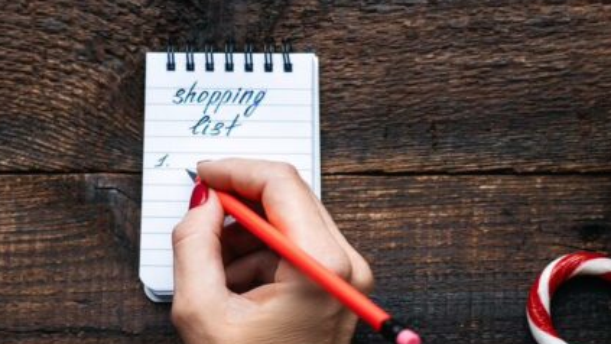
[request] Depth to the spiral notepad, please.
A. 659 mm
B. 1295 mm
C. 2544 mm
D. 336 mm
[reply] A. 659 mm
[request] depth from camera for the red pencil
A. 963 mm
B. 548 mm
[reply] B. 548 mm
